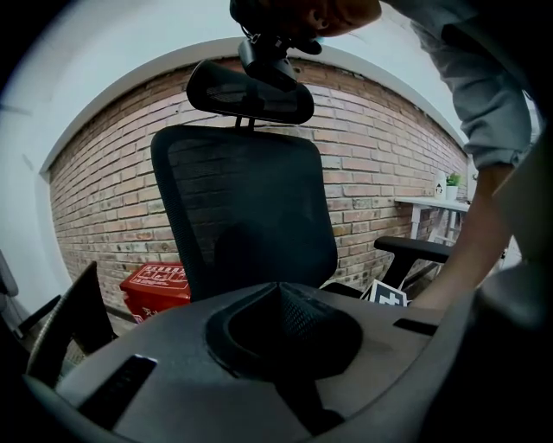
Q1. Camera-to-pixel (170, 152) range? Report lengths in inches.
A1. 9.7 inches

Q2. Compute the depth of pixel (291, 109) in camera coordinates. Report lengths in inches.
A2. 13.5 inches

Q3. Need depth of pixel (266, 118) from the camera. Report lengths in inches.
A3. 14.0 inches

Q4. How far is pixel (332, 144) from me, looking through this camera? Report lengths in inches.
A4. 20.4 inches

